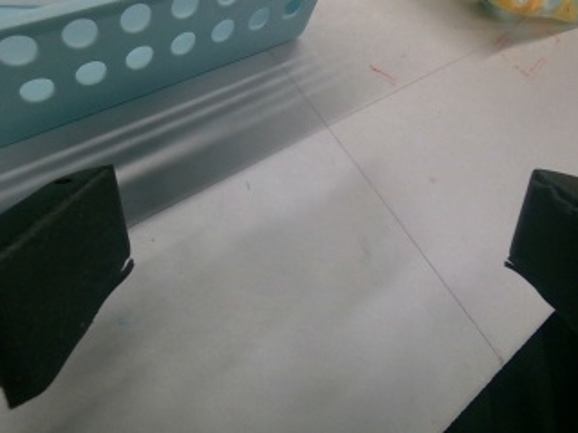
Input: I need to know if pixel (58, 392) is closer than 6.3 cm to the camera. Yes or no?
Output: No.
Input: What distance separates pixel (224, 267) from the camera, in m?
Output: Pixel (224, 267) sits about 0.123 m away.
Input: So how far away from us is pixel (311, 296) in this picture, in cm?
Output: I'd estimate 12.7 cm.
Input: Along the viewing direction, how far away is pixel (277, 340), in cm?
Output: It's roughly 11.9 cm from the lens.
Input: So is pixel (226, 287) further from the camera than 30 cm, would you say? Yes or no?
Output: No.
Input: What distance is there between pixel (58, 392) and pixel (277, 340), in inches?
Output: Roughly 2.3 in in a straight line.
